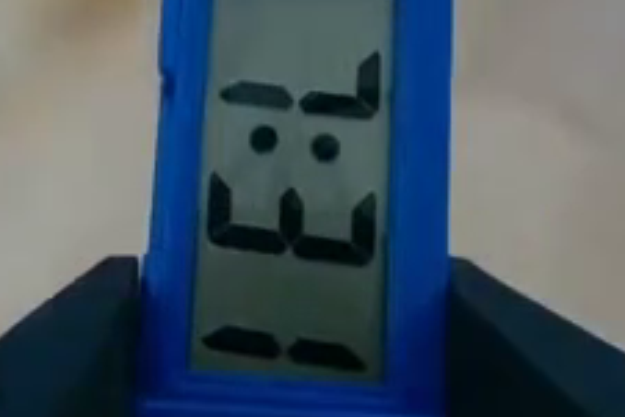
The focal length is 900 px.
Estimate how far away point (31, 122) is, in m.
0.367
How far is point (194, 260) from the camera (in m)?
0.102
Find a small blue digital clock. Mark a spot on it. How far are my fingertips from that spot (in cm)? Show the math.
Where the fingertips would meet: pixel (276, 298), depth: about 11.0 cm
Small blue digital clock: pixel (311, 161), depth: about 10.2 cm
Forward = object depth - fingertip depth = 10.2 - 11.0 = -0.8 cm
Right of the fingertips: about 0.3 cm
Down from the fingertips: about -1.7 cm
Distance = sqrt(forward^2 + right^2 + down^2) = sqrt((-0.8)^2 + 0.3^2 + (-1.7)^2) = 1.9 cm
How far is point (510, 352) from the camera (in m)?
0.081
